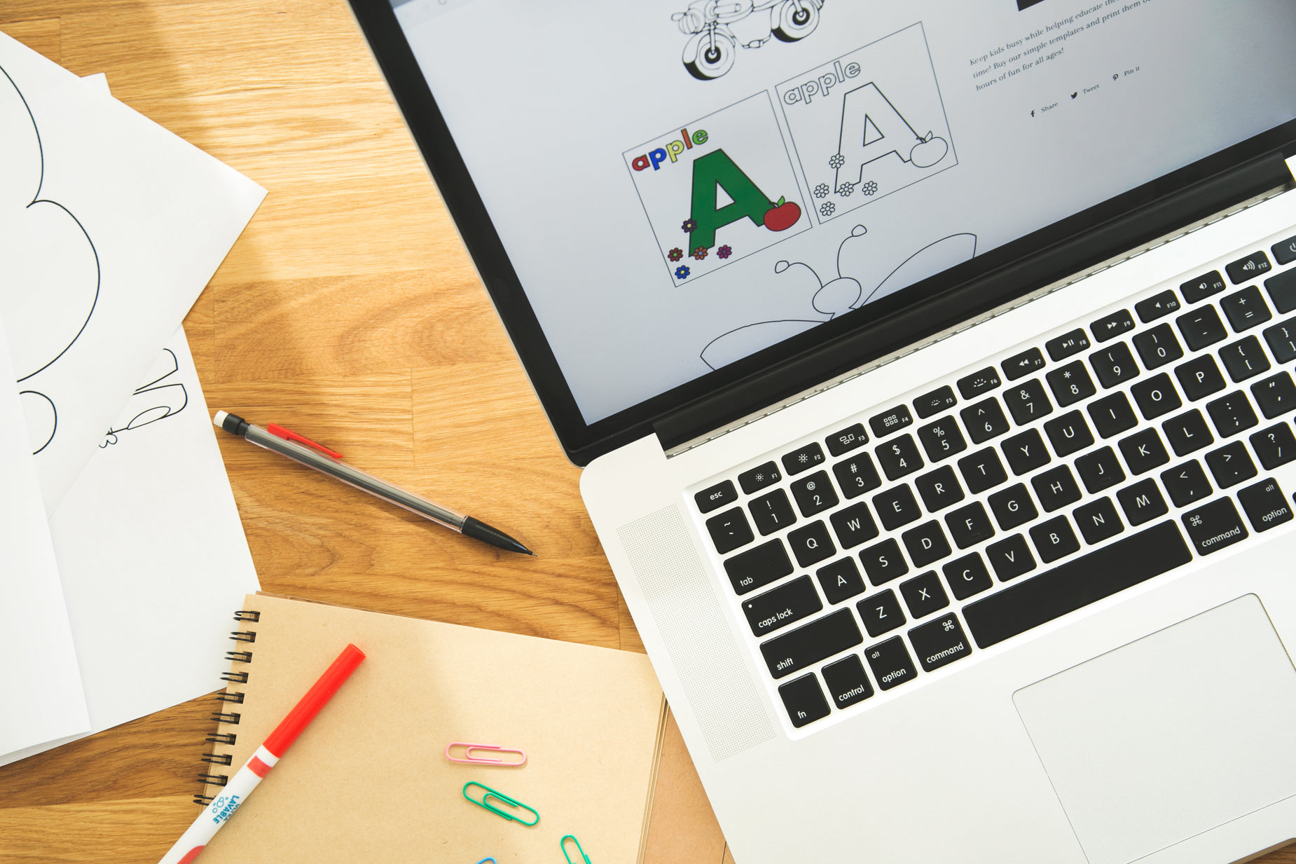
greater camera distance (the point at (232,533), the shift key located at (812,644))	The point at (232,533).
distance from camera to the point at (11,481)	42.8 cm.
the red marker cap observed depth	40.6 cm.
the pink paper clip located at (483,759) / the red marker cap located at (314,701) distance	8.1 cm.
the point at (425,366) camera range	43.4 cm.
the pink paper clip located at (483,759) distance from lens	40.3 cm.
